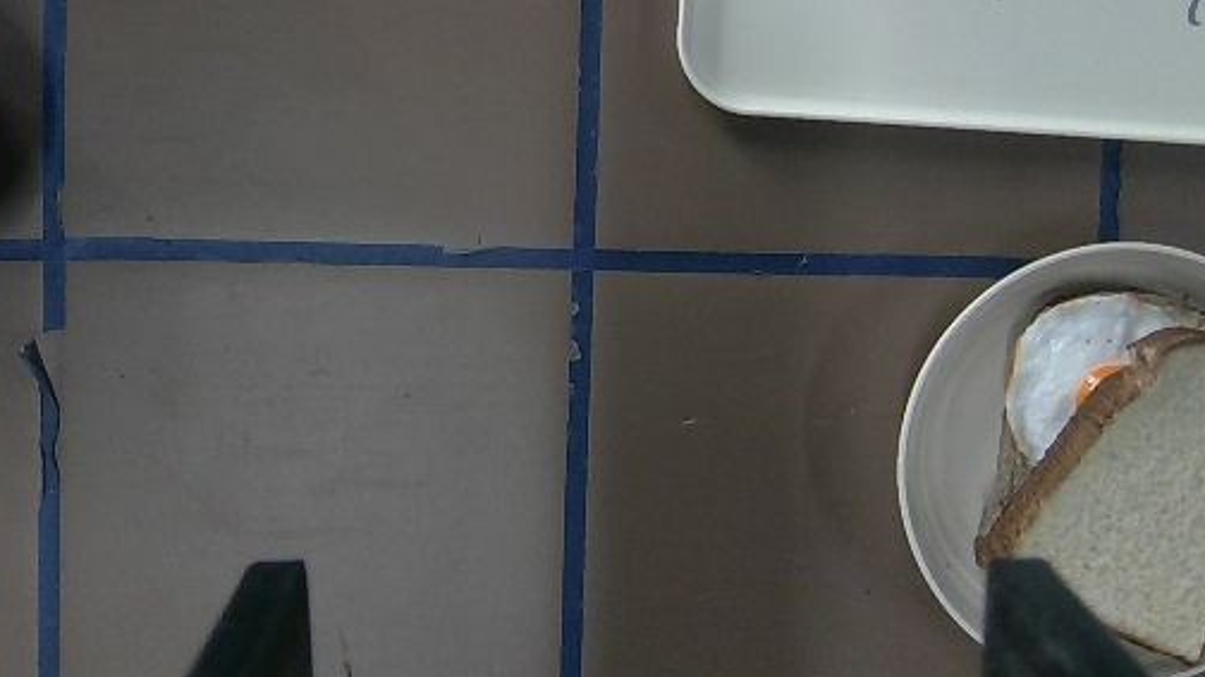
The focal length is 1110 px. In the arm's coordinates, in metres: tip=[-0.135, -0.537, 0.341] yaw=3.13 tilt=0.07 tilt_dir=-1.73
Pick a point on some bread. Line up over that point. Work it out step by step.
Bread: at (1153, 498)
Going straight down, the gripper lands at: (572, 289)
Gap right in the picture: about 0.247 m
Gap up in the picture: about -0.089 m
Picture right, in the arm's axes = (cos(yaw), sin(yaw)) = (cos(3.13), sin(3.13)) = (-1.000, 0.012)
Picture up, in the arm's axes = (-sin(yaw), cos(yaw)) = (-0.012, -1.000)
Move = gap right * picture right + gap up * picture up = 0.247 * (-1.000, 0.012) + (-0.089) * (-0.012, -1.000) = (-0.246, 0.092) m
New position = tip + move = (-0.135, -0.537) + (-0.246, 0.092) = (-0.381, -0.445) m
Length of the move = sqrt((-0.246)^2 + 0.092^2) = 0.263 m
Lined up to begin with (within 0.02 m)? 0.263 >= 0.02, so no
